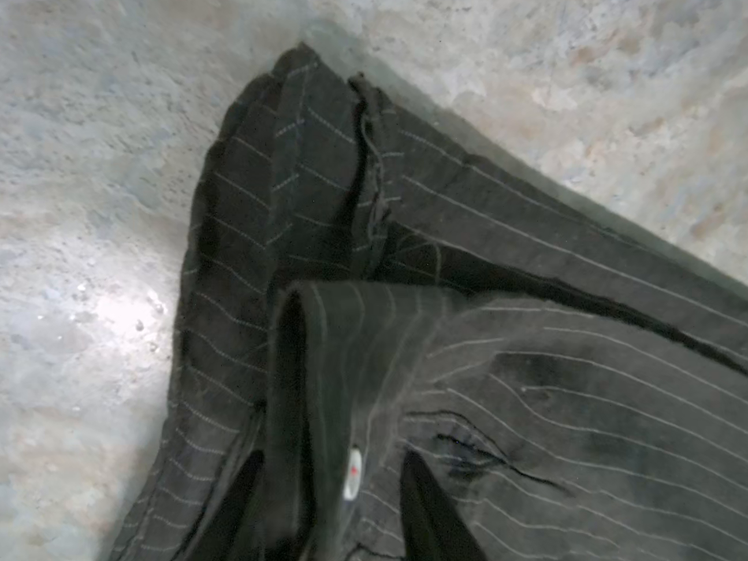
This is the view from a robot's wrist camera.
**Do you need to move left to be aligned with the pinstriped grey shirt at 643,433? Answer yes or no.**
No.

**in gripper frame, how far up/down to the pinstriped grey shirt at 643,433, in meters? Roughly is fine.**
Down: 0.05 m.

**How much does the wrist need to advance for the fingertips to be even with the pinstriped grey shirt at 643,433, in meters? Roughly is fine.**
About 0.05 m.

